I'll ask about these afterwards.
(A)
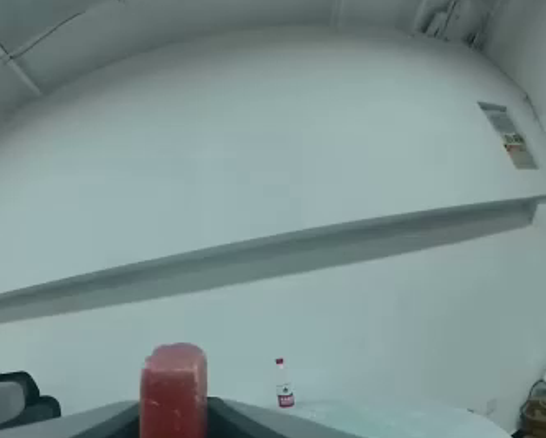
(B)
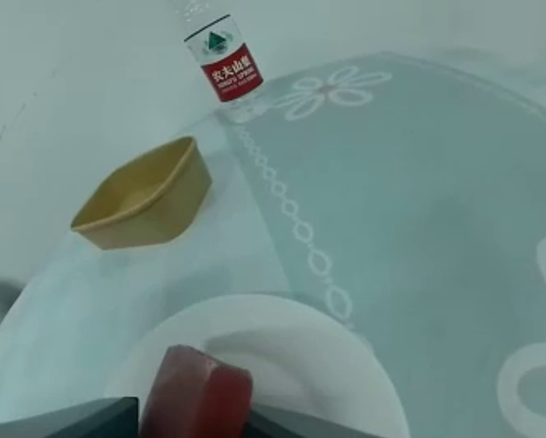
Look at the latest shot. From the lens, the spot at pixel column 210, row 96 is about 0.46 m away.
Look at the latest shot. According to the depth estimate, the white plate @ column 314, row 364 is 0.10 m from the camera.
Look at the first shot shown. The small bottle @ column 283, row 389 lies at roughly 0.86 m from the camera.
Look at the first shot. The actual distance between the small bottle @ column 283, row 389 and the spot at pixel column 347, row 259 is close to 0.71 m.
